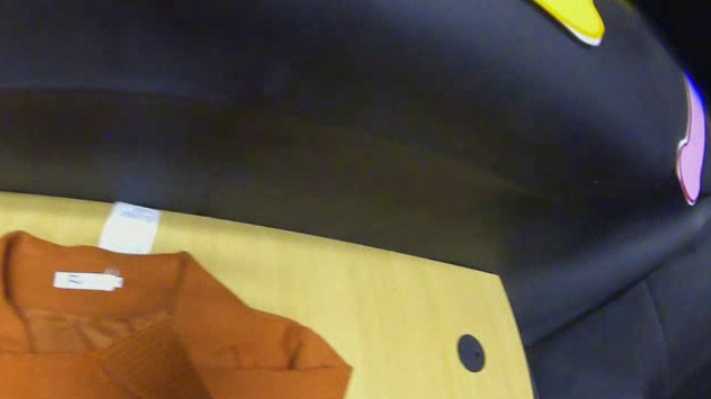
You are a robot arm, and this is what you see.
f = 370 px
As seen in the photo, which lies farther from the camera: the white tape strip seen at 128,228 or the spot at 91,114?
white tape strip seen at 128,228

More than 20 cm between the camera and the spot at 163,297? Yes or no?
yes

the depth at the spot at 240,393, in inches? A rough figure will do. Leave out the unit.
8

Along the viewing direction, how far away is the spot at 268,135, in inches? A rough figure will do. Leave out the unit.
10

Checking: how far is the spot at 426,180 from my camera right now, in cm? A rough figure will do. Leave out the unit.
33

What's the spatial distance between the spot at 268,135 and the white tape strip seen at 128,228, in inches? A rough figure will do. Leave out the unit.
6

